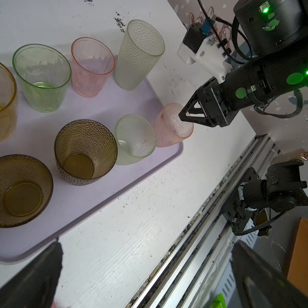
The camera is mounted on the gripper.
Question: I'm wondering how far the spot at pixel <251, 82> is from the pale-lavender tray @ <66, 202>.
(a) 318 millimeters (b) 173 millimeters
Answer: a

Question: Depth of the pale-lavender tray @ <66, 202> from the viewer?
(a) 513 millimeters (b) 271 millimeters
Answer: b

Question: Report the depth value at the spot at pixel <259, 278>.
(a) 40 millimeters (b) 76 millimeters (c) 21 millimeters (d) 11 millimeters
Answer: b

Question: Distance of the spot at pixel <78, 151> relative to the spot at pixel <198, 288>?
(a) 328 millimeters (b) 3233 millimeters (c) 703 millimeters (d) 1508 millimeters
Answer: a

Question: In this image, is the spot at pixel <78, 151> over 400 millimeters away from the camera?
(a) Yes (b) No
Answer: b

